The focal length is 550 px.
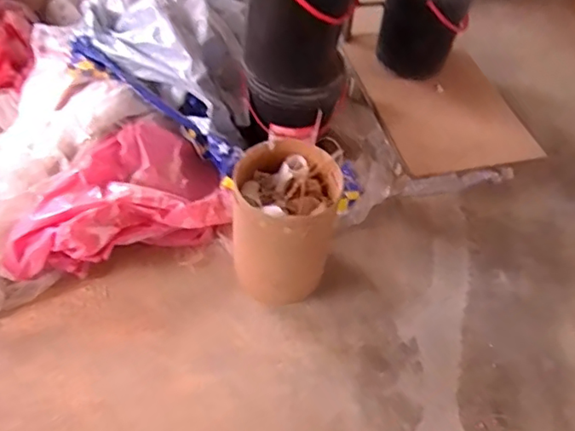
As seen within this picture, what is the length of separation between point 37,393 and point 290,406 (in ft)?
2.294

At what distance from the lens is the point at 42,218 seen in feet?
5.248

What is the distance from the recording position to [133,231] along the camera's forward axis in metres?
1.700

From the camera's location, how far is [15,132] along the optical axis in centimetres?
176.5

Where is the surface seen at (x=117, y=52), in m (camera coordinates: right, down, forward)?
(-0.586, -0.564, 1.912)

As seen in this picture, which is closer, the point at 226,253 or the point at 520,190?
the point at 226,253

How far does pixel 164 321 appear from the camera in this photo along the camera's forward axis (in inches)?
65.26

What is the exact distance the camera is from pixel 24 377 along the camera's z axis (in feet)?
5.108

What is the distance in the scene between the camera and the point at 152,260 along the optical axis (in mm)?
1820

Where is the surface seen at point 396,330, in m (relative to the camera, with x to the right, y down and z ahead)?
(0.332, 0.349, 1.689)

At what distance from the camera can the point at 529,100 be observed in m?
2.574

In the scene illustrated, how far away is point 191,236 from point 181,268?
0.114m

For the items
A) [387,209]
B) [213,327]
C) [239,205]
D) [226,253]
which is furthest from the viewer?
[387,209]

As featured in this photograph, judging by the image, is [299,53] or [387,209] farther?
[387,209]

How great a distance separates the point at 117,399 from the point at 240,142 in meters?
0.949

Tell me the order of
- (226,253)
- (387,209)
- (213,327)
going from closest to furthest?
(213,327) → (226,253) → (387,209)

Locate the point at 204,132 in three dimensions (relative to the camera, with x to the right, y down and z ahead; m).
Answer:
(-0.286, -0.287, 1.914)

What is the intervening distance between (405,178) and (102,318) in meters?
1.197

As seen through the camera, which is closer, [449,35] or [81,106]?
[81,106]

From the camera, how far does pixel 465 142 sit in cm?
195.2

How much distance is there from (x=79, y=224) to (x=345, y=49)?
1.303m

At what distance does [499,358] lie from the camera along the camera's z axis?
5.508 feet

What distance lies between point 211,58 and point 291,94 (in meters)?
0.294
